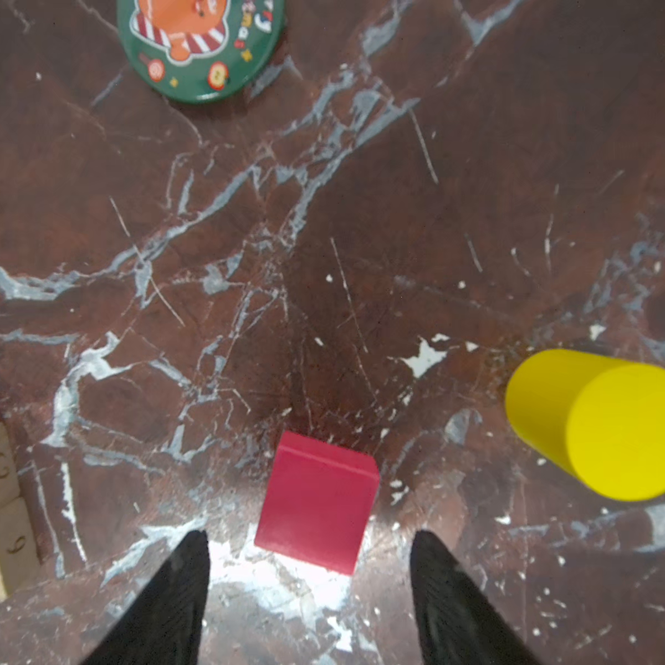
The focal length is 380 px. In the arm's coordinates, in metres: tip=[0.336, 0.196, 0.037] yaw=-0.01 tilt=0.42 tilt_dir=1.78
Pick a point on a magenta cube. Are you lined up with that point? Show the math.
Magenta cube: pixel (317, 500)
Where the gripper would land: (305, 520)
Error right in the picture ≈ 0.003 m
Error up in the picture ≈ 0.006 m
Picture right, in the arm's axes = (cos(yaw), sin(yaw)) = (cos(-0.01), sin(-0.01)) = (1.000, -0.010)
Picture up, in the arm's axes = (-sin(yaw), cos(yaw)) = (0.010, 1.000)
Move = error right × picture right + error up × picture up = 0.003 × (1.000, -0.010) + 0.006 × (0.010, 1.000) = (0.003, 0.006) m
Goal = tip + move = (0.336, 0.196) + (0.003, 0.006) = (0.339, 0.202) m
Distance to move = √(0.003² + 0.006²) = 0.007 m
Lined up (within 0.02 m)? 0.007 < 0.02, so yes
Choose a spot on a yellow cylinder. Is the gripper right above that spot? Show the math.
Yellow cylinder: pixel (610, 425)
Where the gripper would land: (305, 520)
Error right in the picture ≈ 0.072 m
Error up in the picture ≈ 0.031 m
Picture right, in the arm's axes = (cos(yaw), sin(yaw)) = (cos(-0.01), sin(-0.01)) = (1.000, -0.010)
Picture up, in the arm's axes = (-sin(yaw), cos(yaw)) = (0.010, 1.000)
Move = error right × picture right + error up × picture up = 0.072 × (1.000, -0.010) + 0.031 × (0.010, 1.000) = (0.072, 0.030) m
Goal = tip + move = (0.336, 0.196) + (0.072, 0.030) = (0.408, 0.226) m
Distance to move = √(0.072² + 0.030²) = 0.078 m
Lined up (within 0.02 m)? 0.078 ≥ 0.02, so no
